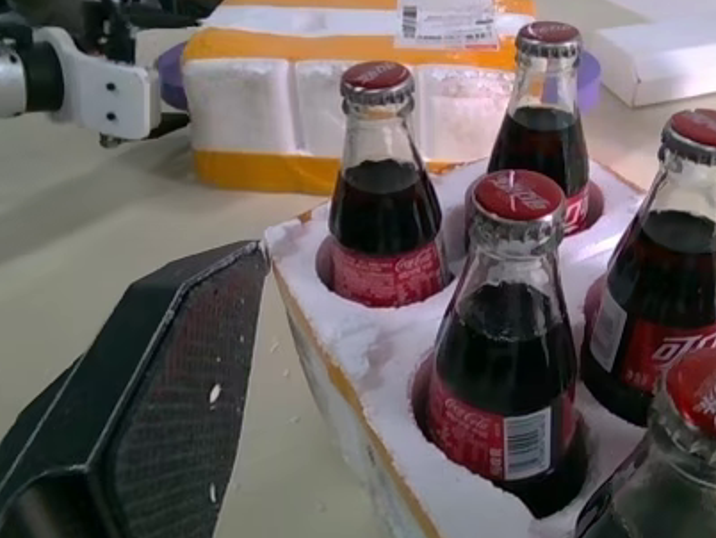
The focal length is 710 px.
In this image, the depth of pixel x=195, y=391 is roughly 0.077 metres.
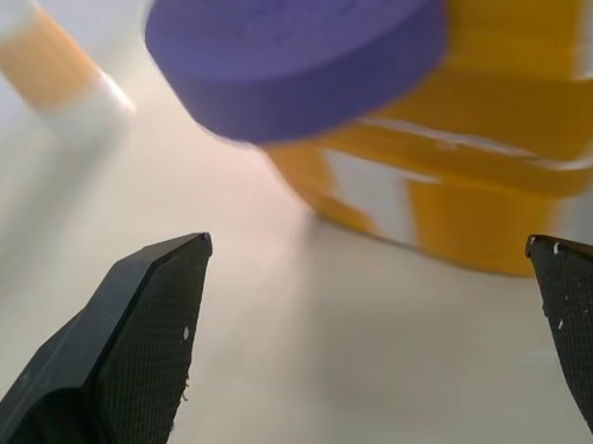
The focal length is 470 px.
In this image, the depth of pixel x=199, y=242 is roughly 0.097 metres.
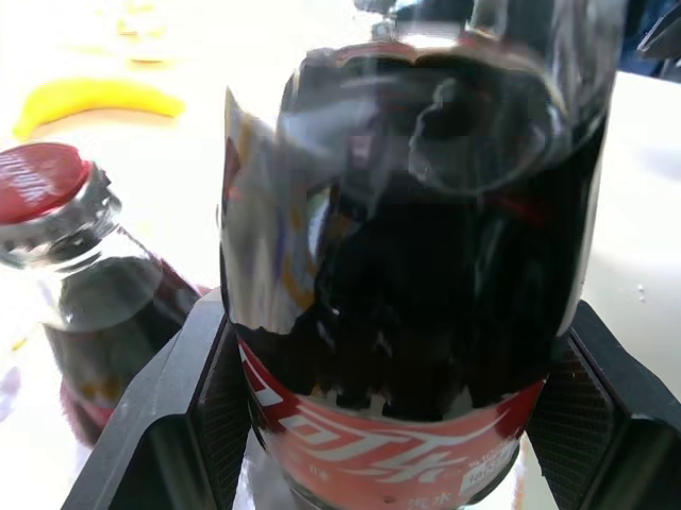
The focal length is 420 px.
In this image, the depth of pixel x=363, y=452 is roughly 0.060 metres.
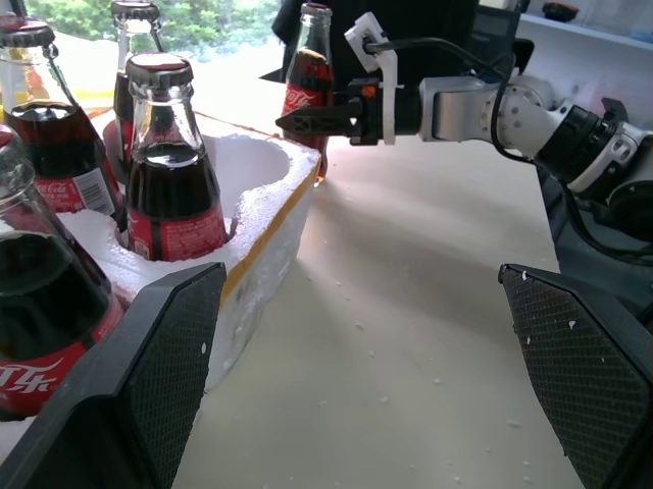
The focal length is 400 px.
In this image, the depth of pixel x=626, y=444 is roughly 0.060 metres.
